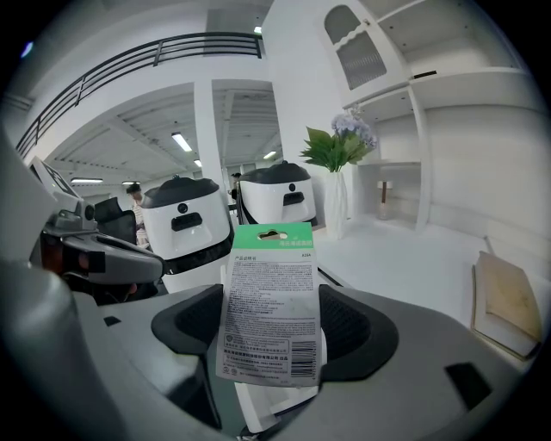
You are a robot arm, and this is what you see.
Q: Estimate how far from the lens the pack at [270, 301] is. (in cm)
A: 7.7
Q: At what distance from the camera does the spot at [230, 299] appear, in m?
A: 0.081
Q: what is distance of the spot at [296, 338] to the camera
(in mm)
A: 63
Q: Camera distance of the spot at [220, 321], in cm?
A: 7.3
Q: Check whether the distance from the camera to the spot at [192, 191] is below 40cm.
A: Nope
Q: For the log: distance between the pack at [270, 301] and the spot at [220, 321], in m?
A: 0.038
